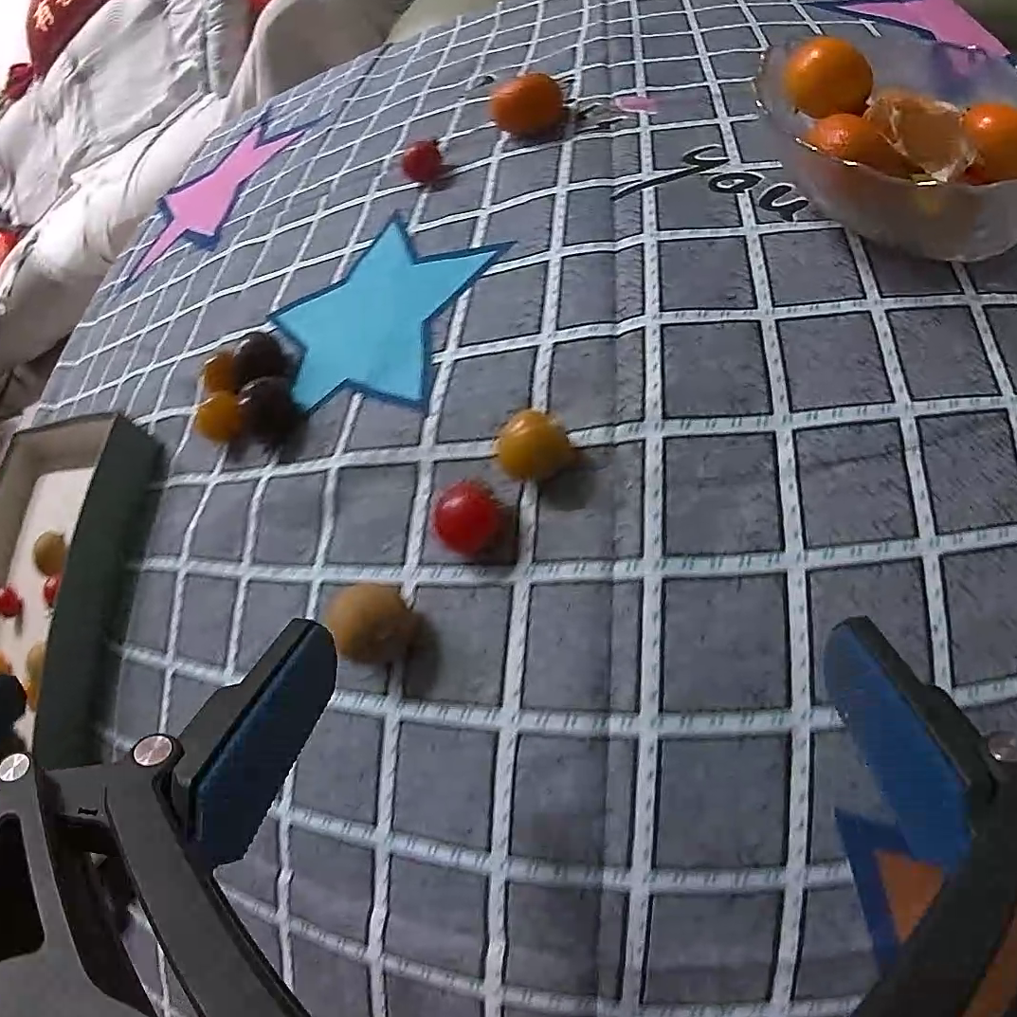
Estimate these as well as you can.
(1) Which side of the yellow-orange fruit at x=534, y=444, left or right, should a spoon go if it must sit between the yellow-orange fruit at x=534, y=444 and the blue star in the picture?
Solution: left
(2) If the yellow-orange fruit at x=534, y=444 slides left in the image, does the sideways gap between it and the dull tan round fruit at x=372, y=620 get smaller?
Solution: yes
(3) Towing the blue star and the dull tan round fruit at x=372, y=620 away from the lens together, is the blue star the trailing one?
Solution: no
(4) Is there more horizontal room between the frosted translucent bowl at x=953, y=229 and the left edge of the photo than between it and the right edge?
Solution: yes
